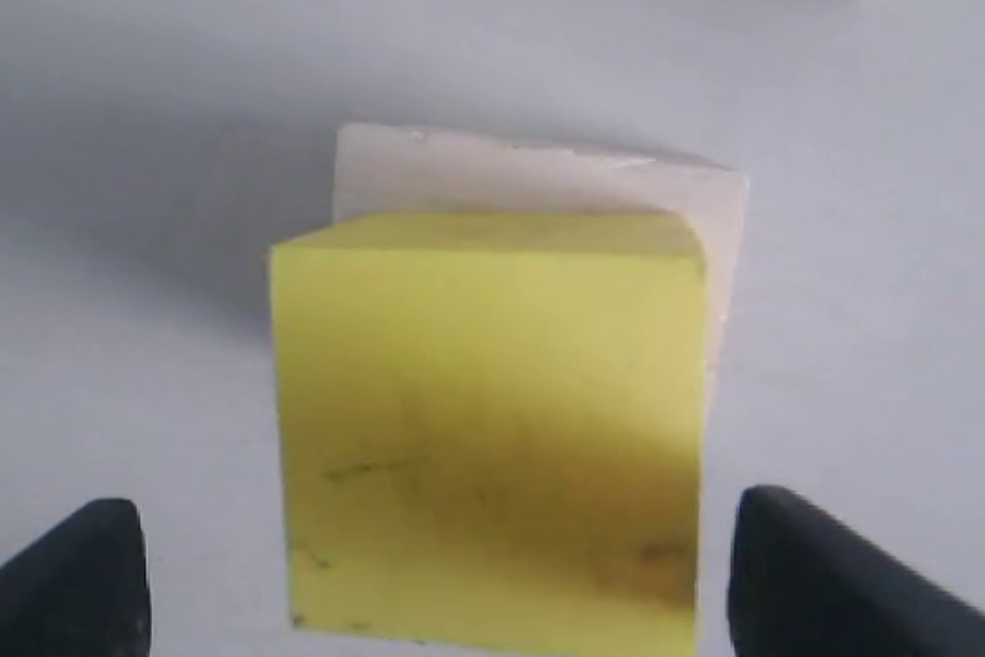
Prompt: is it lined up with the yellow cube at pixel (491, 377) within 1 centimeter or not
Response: No.

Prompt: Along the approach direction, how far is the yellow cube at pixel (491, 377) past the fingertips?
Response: 0.6 inches.

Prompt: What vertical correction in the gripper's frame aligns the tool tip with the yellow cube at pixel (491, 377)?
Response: 0.8 inches up.

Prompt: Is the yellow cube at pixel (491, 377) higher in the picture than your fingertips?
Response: Yes.

